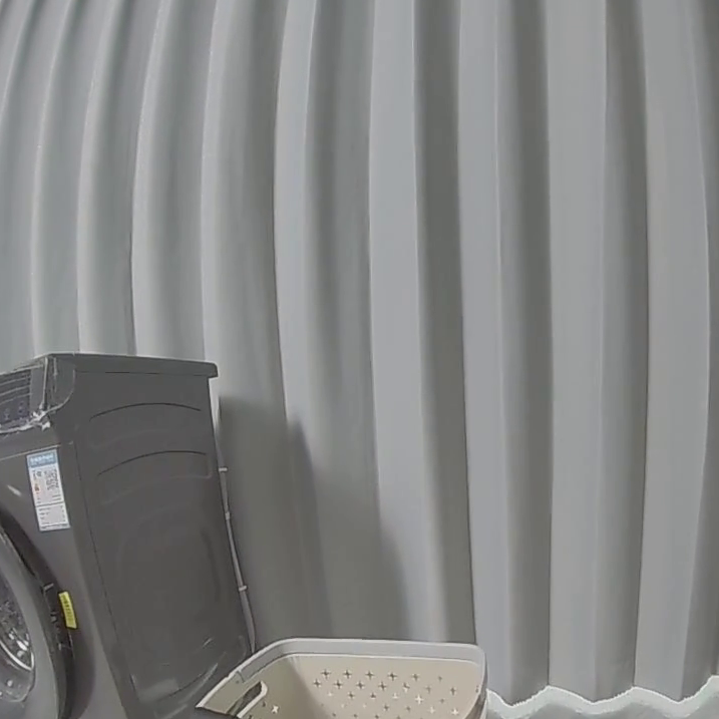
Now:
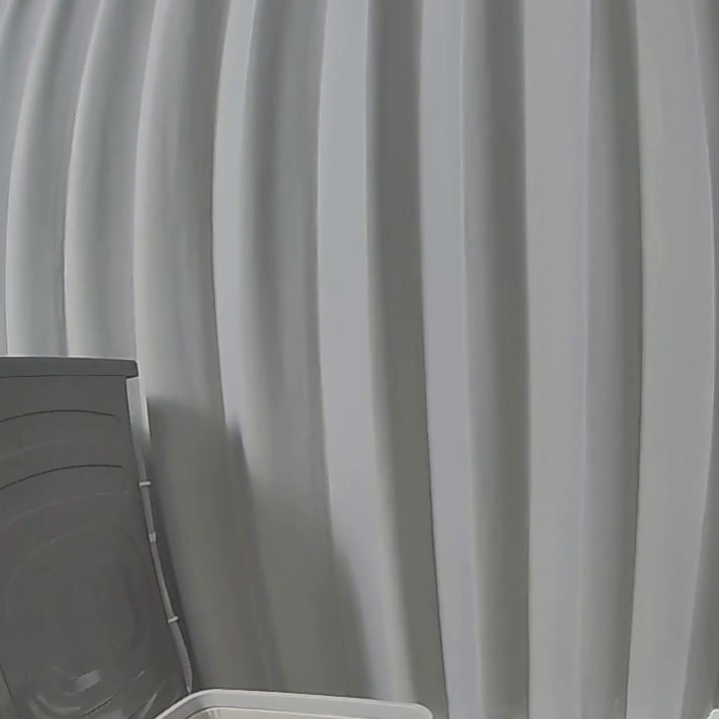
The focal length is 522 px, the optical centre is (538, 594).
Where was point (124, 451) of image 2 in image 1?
[207, 441]
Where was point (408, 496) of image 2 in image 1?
[450, 484]
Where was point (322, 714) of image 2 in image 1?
[389, 656]
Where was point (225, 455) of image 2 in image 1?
[285, 448]
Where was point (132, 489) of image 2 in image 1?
[213, 474]
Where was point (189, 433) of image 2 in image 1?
[254, 428]
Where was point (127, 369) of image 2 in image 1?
[209, 370]
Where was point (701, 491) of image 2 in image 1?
[698, 481]
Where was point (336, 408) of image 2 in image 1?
[388, 408]
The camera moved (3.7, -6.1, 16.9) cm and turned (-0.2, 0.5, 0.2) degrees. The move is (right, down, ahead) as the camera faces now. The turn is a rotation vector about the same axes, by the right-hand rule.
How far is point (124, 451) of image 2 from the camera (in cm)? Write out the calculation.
In image 1: (207, 441)
Lens distortion: too large to triangulate
Depth ≈ 70.3 cm
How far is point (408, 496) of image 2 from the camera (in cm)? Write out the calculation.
In image 1: (450, 484)
Lens distortion: small
With the camera's turn undone = (450, 484) rotated by (0.2, -0.5, -0.2) degrees = (445, 482)
Disparity in x = 445 - 408 = 37 px
Pixels from centre = 445 - 538 = -93 px
Depth = (focal length × move right - pixels from centre × move ahead) / disparity = (522 × 3.7 - (-93) × 16.9) / 37 = (1931.4 - (-1571.7)) / 37 = 3503.1 / 37 = 94.7 cm
